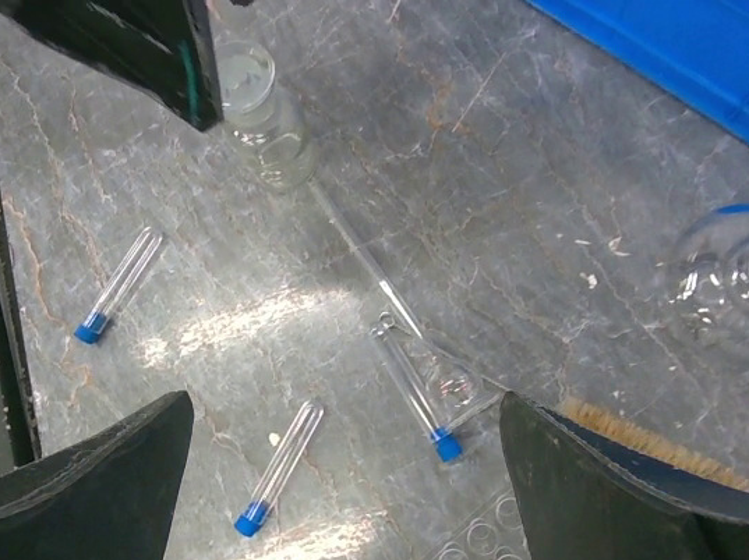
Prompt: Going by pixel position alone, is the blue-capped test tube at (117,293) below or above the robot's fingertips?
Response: above

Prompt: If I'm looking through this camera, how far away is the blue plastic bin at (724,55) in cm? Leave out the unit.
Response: 27.2

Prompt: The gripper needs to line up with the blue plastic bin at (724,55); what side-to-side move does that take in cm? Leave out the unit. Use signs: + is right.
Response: 19.2

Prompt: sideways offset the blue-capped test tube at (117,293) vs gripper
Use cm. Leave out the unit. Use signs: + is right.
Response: -14.8

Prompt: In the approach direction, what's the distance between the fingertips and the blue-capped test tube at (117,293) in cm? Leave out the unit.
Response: 16.9

